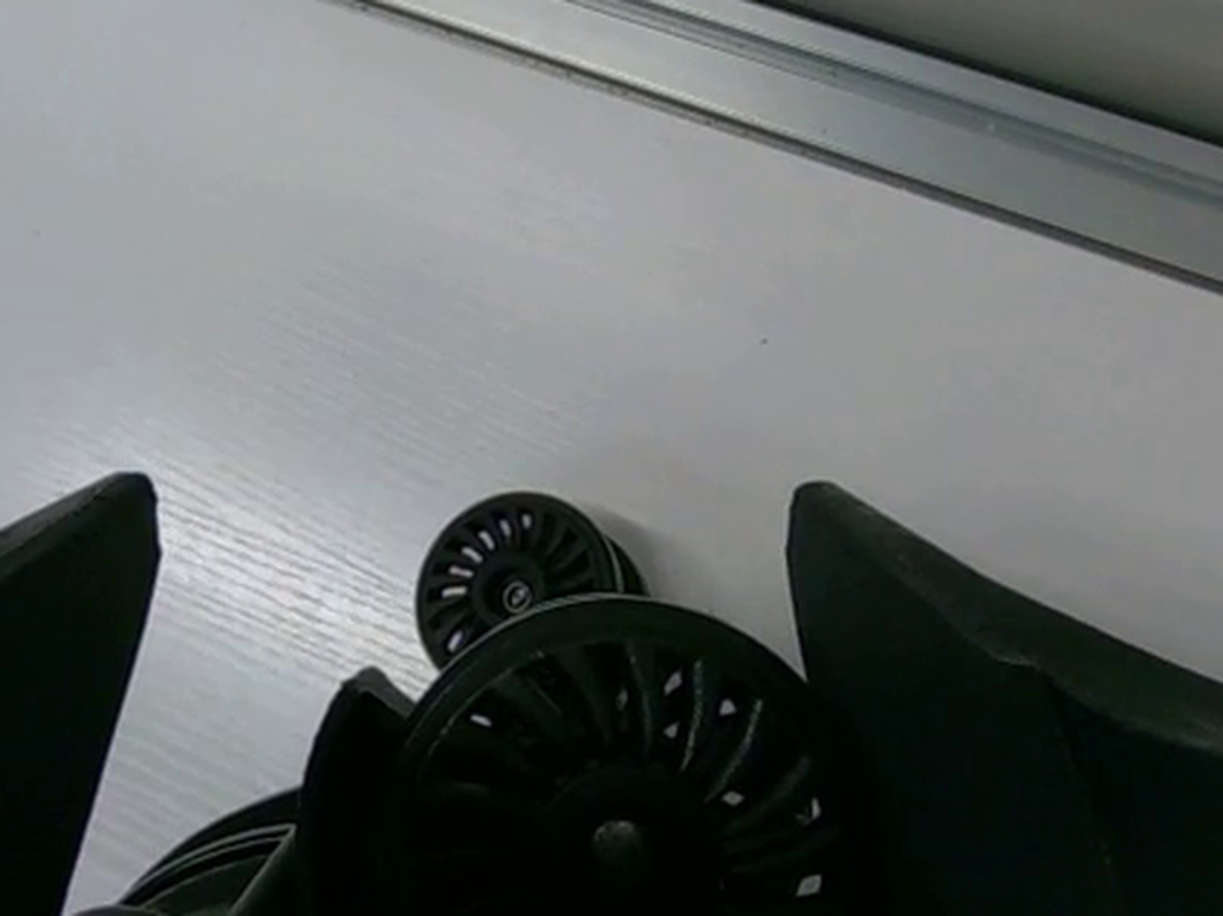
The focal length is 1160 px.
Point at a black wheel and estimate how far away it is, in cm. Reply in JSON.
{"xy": [631, 856], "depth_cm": 10.6}
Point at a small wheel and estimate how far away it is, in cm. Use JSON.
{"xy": [516, 553], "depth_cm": 28.6}
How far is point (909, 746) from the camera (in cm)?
10.2
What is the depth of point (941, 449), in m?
0.313
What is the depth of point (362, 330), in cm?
34.4
